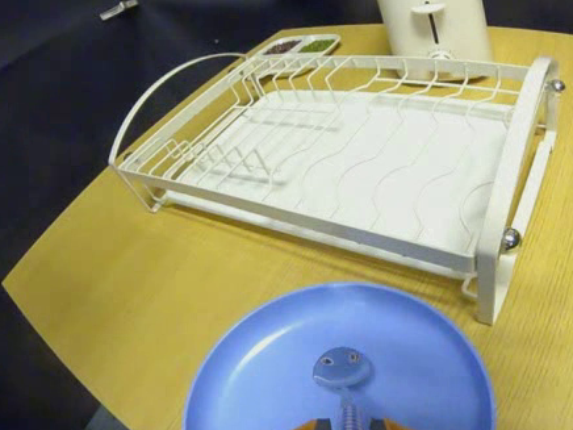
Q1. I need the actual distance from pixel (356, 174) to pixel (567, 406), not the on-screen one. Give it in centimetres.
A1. About 28.4 cm.

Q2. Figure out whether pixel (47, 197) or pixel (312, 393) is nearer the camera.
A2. Pixel (312, 393).

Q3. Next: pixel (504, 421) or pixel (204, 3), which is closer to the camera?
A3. Pixel (504, 421).

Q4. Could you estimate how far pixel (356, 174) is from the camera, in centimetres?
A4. About 39.2 cm.

